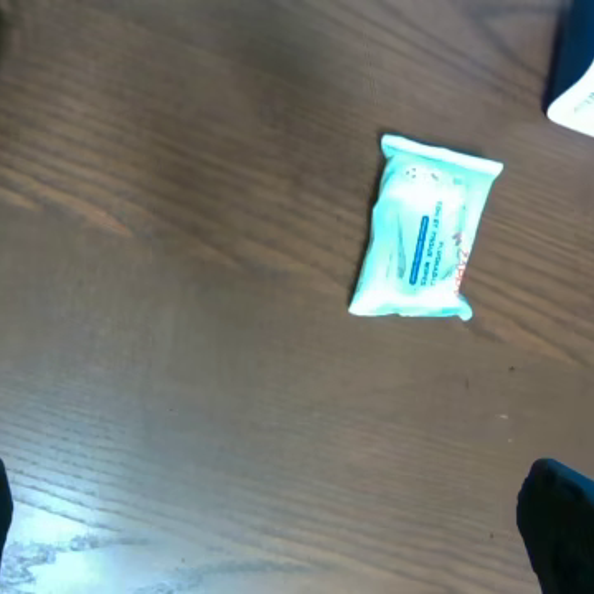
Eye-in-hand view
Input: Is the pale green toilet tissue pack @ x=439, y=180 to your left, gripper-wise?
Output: No
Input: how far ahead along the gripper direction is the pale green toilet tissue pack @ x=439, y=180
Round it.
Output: 29 cm
